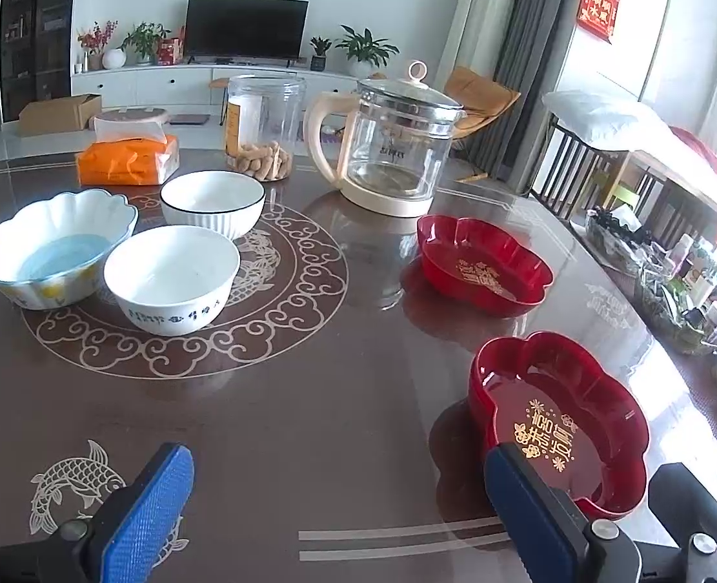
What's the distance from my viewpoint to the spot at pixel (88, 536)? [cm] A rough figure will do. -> It's about 6 centimetres away.
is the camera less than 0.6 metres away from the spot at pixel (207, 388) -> yes
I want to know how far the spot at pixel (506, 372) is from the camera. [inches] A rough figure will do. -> Around 13 inches.
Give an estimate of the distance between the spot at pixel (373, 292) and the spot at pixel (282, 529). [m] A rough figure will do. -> The distance is about 0.25 metres.
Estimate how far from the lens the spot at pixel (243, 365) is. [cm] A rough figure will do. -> It's 30 centimetres away.
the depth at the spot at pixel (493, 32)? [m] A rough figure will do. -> 2.23 metres from the camera.
